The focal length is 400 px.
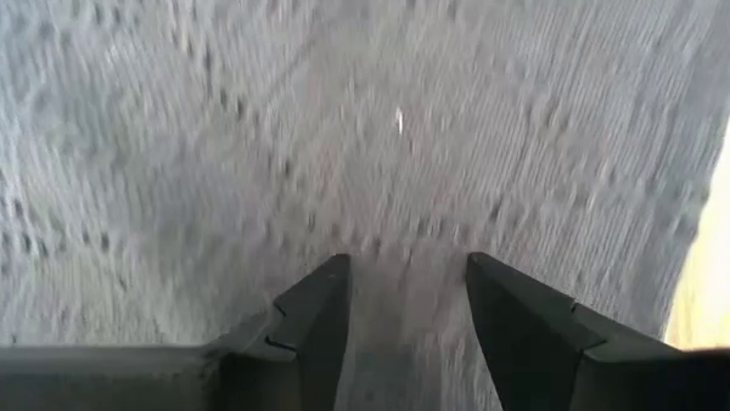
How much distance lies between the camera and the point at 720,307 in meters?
0.13

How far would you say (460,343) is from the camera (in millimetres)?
114

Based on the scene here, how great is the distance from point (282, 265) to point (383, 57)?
2.66 inches

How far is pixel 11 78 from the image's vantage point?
10.6 cm

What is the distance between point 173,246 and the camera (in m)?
0.12

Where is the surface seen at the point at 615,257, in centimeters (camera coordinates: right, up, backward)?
(7.8, -1.6, -11.9)

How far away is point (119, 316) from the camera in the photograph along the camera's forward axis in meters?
0.12

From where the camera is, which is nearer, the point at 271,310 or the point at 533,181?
the point at 271,310

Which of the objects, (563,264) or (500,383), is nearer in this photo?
(500,383)

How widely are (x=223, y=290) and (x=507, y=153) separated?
0.308 ft

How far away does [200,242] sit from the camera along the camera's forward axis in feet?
0.38

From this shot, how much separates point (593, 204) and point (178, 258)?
0.13 m

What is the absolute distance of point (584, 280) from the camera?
4.63 inches

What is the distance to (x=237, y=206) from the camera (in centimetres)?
11.5

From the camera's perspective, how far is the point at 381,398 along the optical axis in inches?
4.51

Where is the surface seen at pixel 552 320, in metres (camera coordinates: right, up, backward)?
(0.032, -0.020, -0.066)

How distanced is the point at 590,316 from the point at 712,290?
0.324 ft

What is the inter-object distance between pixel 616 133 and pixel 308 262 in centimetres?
10.4

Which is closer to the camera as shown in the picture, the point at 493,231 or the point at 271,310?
the point at 271,310

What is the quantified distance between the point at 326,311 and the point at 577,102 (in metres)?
0.10

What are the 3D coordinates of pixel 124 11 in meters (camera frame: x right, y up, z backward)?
(-0.065, 0.053, -0.108)
